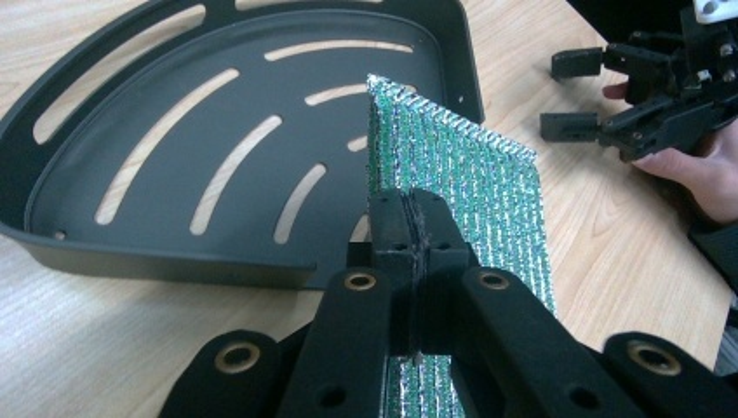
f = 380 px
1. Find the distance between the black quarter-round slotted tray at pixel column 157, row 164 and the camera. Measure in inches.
The black quarter-round slotted tray at pixel column 157, row 164 sits about 7.6 in away.
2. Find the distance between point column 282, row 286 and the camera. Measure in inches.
Point column 282, row 286 sits about 7.3 in away.
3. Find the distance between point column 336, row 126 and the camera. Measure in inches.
Point column 336, row 126 sits about 9.5 in away.
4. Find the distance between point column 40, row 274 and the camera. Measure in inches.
Point column 40, row 274 sits about 6.3 in away.
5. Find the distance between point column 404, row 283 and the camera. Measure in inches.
Point column 404, row 283 sits about 3.2 in away.
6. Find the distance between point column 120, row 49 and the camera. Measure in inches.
Point column 120, row 49 sits about 8.1 in away.
